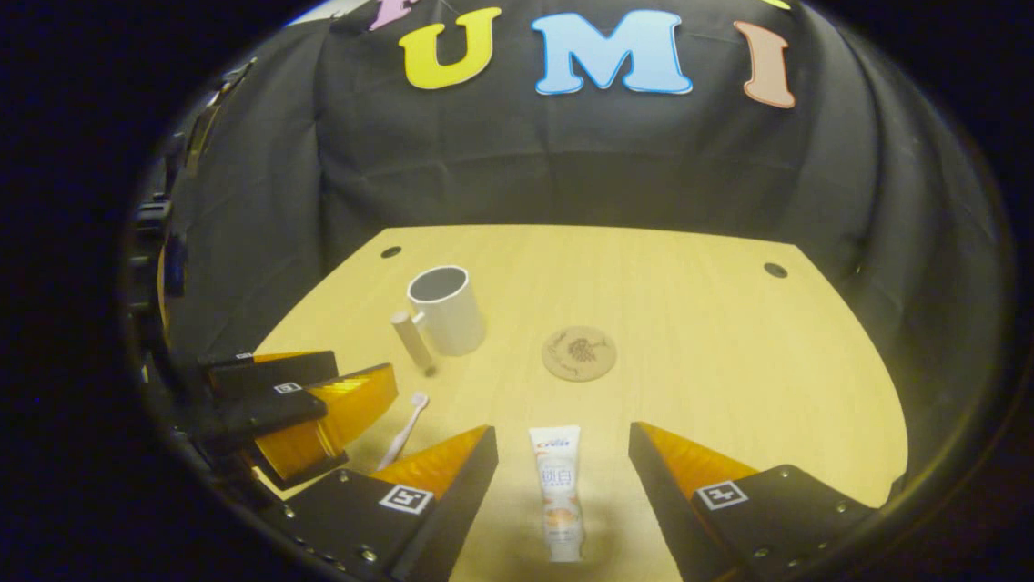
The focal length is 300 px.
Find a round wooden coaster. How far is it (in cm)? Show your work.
Location: (577, 349)
Edge pixels: (542, 353), (615, 353)
Span in the image = 615 - 542 = 73 px
True span: about 8.7 cm
Depth = focal length * true span / span in the image = 300 * 8.7 / 73 = 35.8 cm
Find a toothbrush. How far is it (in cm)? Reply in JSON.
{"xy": [420, 401], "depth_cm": 29.4}
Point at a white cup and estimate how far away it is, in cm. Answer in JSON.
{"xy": [448, 310], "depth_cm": 30.2}
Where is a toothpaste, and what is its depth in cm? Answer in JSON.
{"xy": [552, 440], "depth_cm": 25.6}
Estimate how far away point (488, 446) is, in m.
0.140
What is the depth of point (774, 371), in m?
0.300
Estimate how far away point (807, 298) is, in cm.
40.1
